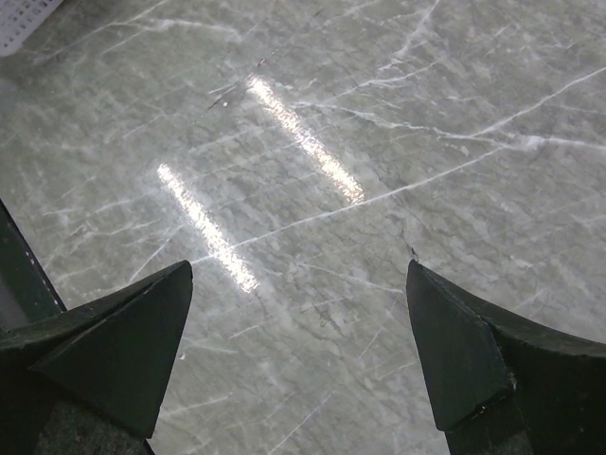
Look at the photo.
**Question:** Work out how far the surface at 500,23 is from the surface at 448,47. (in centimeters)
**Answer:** Approximately 5.0 centimeters.

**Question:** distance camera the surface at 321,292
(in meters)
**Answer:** 0.328 meters or so.

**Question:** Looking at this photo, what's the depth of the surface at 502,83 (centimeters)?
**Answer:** 32.5 centimeters, roughly.

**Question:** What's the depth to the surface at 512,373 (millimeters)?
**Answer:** It's about 70 millimeters away.

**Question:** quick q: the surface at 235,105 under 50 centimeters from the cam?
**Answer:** yes

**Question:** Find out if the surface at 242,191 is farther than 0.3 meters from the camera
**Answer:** yes

